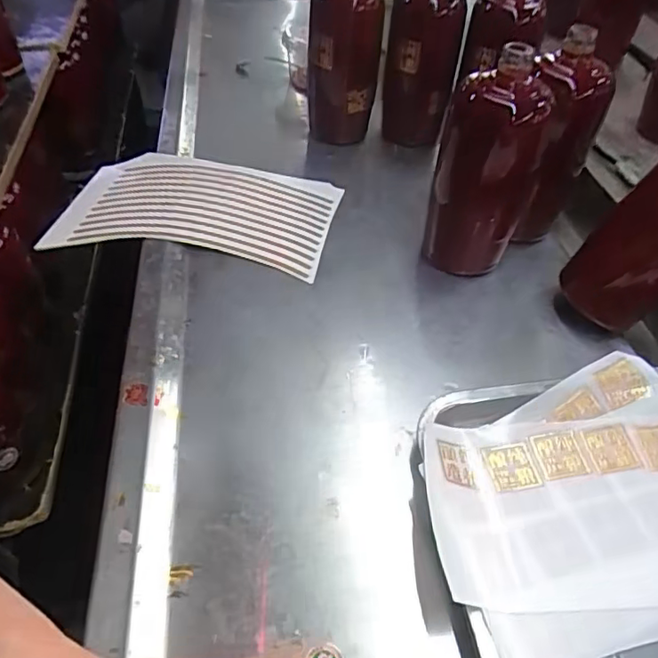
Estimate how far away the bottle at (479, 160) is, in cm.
49.5
